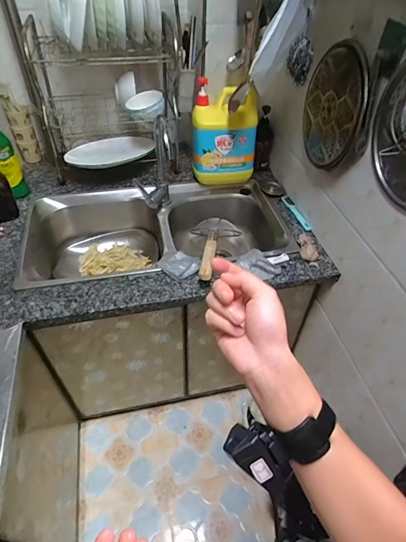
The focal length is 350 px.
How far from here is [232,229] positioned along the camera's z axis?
1.230 meters

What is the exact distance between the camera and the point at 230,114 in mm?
1050

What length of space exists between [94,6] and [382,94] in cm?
72.7

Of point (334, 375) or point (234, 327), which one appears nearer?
point (234, 327)

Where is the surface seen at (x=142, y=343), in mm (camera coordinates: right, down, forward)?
(-179, 215, 1041)

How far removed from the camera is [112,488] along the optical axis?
126.7 cm

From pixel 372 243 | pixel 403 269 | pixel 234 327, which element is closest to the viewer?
pixel 234 327

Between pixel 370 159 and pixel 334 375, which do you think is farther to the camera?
pixel 334 375

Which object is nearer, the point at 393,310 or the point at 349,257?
the point at 393,310

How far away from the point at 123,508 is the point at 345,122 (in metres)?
1.400

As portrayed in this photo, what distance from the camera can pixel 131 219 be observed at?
1.246 metres

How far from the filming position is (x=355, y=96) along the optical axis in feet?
2.485

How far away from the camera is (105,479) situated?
127.1cm

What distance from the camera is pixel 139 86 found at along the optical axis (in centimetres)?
124.0

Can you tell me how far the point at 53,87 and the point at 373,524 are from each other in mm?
1438

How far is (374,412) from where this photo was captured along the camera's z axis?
888mm

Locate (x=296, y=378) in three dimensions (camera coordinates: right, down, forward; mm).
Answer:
(85, 98, 319)

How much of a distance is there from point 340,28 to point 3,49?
0.996 metres

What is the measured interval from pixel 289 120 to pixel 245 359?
39.74 inches

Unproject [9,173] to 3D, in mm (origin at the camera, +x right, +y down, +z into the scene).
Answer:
(-595, -300, 1082)

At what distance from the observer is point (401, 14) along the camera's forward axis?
2.083ft

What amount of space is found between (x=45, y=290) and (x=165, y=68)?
86.3 cm

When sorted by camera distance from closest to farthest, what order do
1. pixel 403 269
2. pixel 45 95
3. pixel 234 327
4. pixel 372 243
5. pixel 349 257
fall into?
pixel 234 327
pixel 403 269
pixel 372 243
pixel 349 257
pixel 45 95
